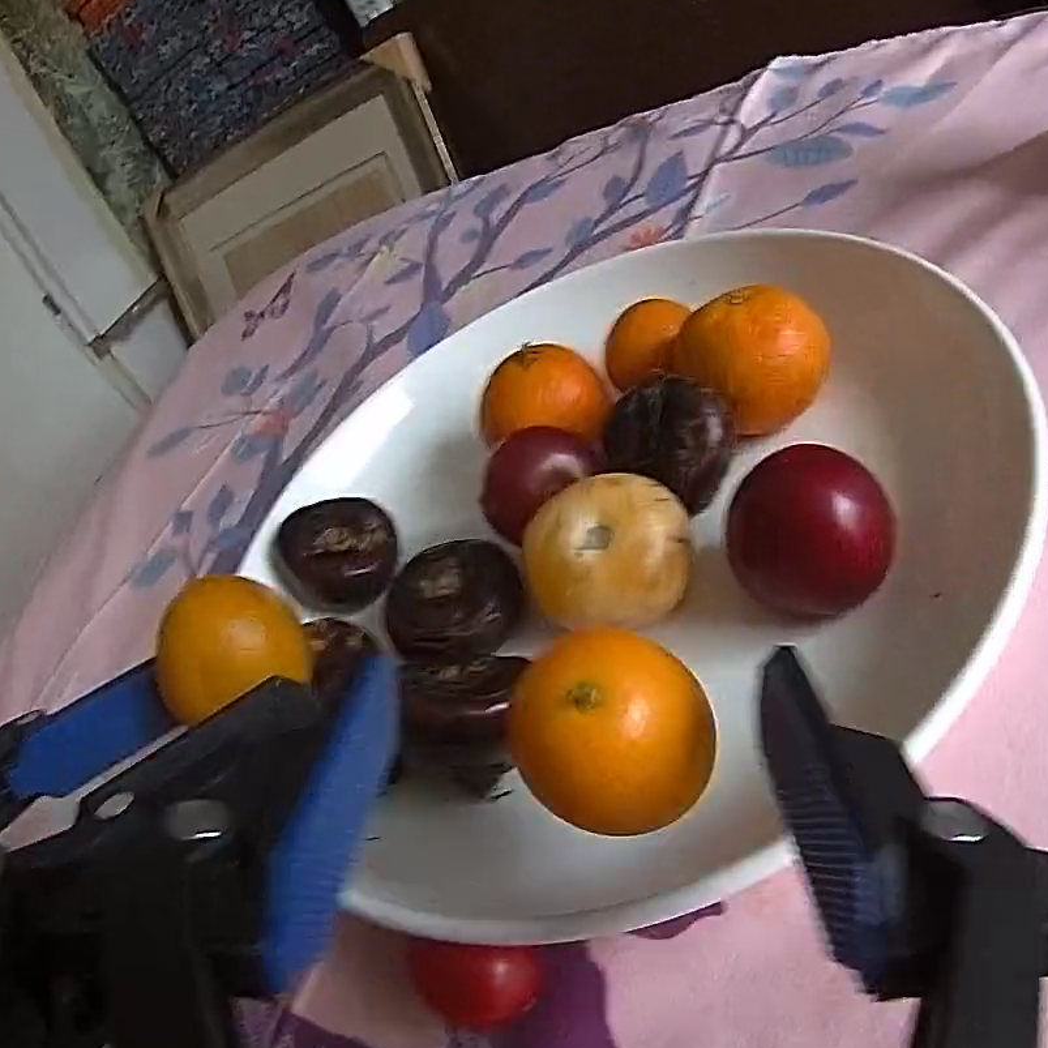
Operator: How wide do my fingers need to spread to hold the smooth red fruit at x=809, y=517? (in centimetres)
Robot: Roughly 3.9 cm.
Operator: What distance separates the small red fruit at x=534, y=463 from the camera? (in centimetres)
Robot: 22.9 cm from the camera.
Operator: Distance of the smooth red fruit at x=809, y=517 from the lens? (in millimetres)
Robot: It's about 172 mm away.
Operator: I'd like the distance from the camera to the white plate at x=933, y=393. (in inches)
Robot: That's 8.4 in.
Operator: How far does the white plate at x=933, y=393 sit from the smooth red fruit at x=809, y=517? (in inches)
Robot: approx 2.8 in
